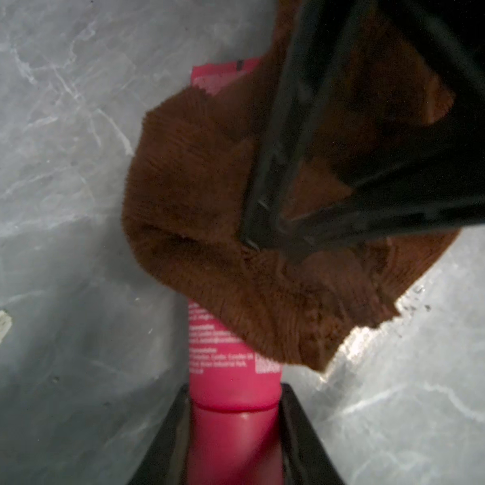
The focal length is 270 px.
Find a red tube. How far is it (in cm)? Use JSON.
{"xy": [233, 378], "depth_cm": 8.6}
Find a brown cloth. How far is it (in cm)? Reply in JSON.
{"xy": [292, 307], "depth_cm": 9.5}
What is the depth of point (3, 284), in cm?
11.4
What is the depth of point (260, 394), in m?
0.09
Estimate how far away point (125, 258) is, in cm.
11.4
